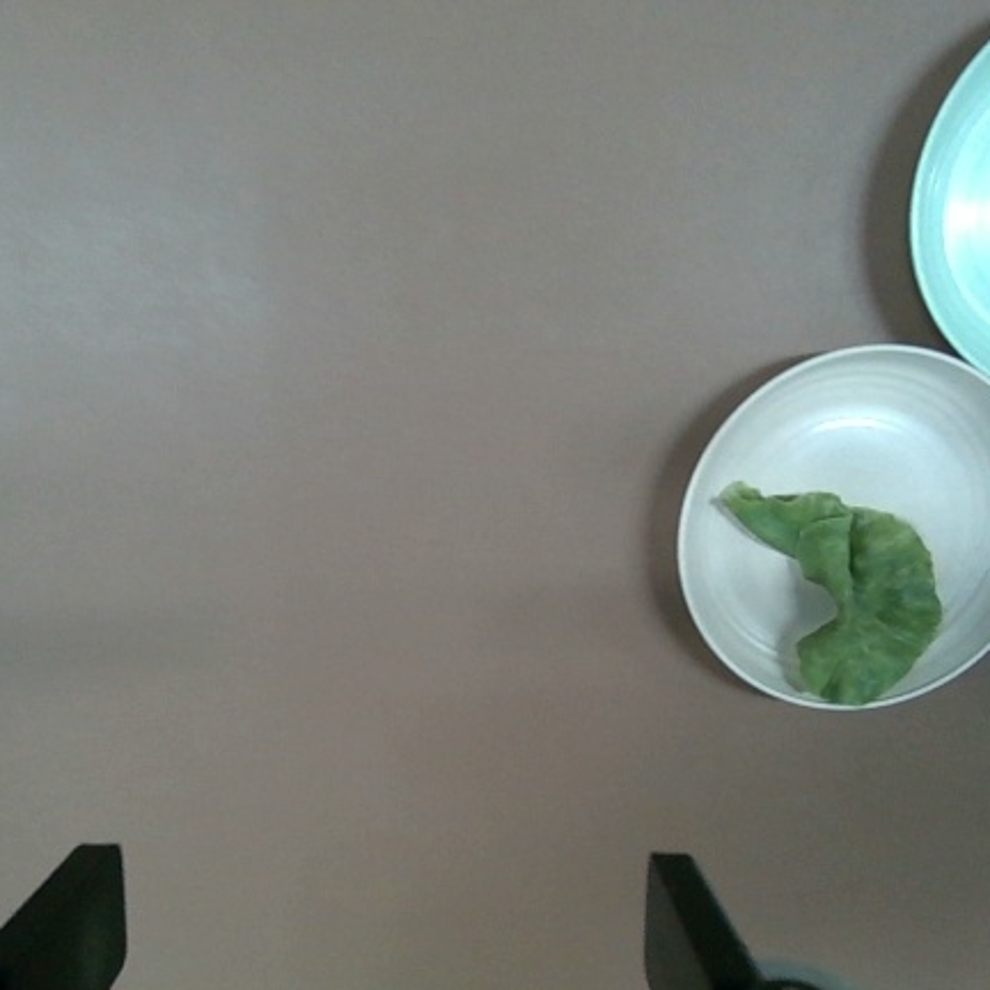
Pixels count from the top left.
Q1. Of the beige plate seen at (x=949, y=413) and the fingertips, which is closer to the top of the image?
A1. The beige plate seen at (x=949, y=413).

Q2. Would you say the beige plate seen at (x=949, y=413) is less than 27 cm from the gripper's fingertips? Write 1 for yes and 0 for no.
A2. 0

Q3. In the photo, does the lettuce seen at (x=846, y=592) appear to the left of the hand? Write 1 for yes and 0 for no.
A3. 0

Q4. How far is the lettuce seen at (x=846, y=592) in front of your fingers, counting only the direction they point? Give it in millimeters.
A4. About 311 mm.

